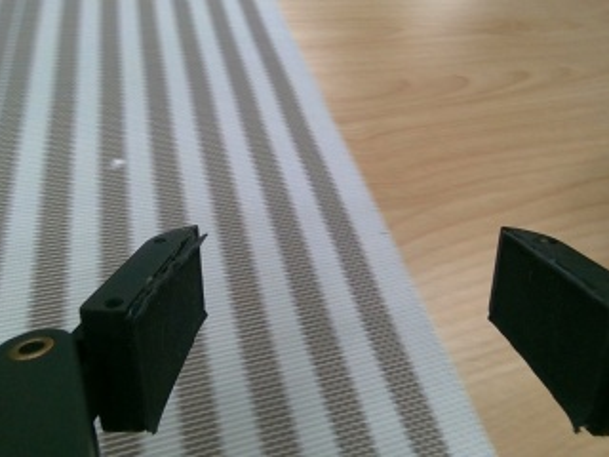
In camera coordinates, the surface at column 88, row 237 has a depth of 162 mm.
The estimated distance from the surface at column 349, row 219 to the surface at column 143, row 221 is 86 mm.
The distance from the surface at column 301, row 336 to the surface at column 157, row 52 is 188 mm.
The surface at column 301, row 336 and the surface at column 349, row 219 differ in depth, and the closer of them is the surface at column 301, row 336.
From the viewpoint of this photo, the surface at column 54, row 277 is 150 mm away.
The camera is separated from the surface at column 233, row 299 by 153 mm.
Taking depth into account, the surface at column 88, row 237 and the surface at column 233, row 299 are 63 mm apart.
